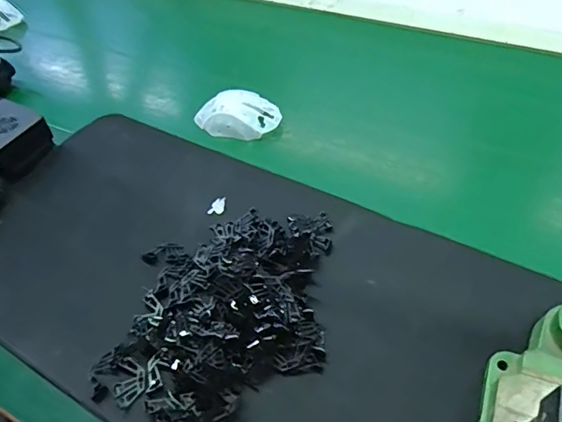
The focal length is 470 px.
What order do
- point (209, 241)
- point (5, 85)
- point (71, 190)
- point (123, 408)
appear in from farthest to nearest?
point (5, 85), point (71, 190), point (209, 241), point (123, 408)

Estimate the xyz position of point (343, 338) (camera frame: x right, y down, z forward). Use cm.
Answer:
(5.5, 11.2, 41.2)

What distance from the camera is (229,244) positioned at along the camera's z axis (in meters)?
0.476

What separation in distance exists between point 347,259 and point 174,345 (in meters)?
0.183

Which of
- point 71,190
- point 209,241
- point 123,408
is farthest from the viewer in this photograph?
point 71,190

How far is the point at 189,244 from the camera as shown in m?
0.492

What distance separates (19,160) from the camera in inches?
22.75

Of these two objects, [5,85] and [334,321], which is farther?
[5,85]

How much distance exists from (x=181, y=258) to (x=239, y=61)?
1032 millimetres

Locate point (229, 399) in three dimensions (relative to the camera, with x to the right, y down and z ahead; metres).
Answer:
(-0.041, 0.151, 0.374)

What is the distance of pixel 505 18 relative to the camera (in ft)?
2.388

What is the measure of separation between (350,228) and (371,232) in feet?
0.072

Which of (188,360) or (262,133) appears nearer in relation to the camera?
(188,360)

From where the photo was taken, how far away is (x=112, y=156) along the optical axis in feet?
1.874

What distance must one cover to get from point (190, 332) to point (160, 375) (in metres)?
0.043

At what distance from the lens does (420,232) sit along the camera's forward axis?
492 millimetres

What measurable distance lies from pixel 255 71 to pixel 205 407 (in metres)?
0.857

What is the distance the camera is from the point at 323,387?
15.44 inches

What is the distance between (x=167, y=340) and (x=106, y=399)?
0.226 ft

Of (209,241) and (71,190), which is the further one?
(71,190)

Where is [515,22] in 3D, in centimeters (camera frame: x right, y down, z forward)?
(36.1, -28.9, 71.8)

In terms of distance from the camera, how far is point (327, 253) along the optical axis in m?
0.463

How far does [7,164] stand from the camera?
1.862ft
